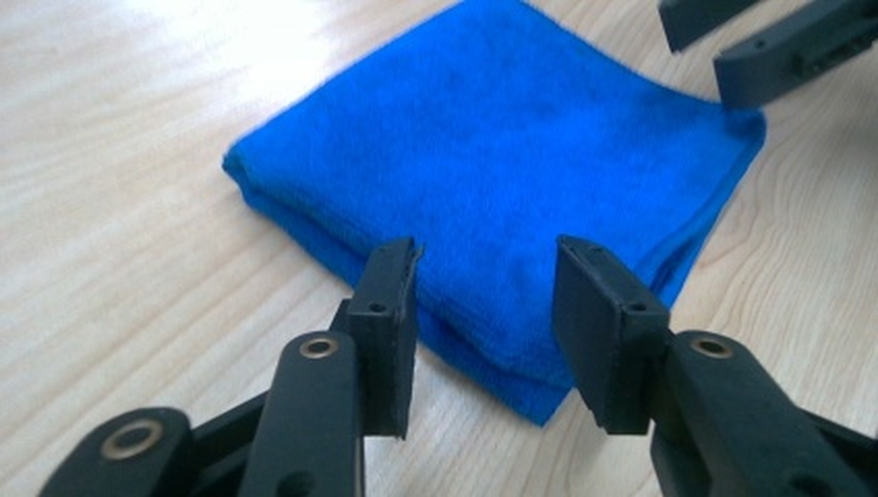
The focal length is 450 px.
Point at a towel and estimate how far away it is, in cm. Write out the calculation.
Position in the image: (485, 141)
Opposite edges: (370, 54), (676, 295)
Span in pixels = √((676 − 370)² + (295 − 54)²) = 390 px
Real span ≈ 14.4 cm
Depth = focal length × real span ÷ span in pixels = 450 × 14.4 ÷ 390 = 16.6 cm
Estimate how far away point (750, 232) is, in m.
0.17
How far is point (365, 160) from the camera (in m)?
0.15
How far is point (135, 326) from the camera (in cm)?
13.9
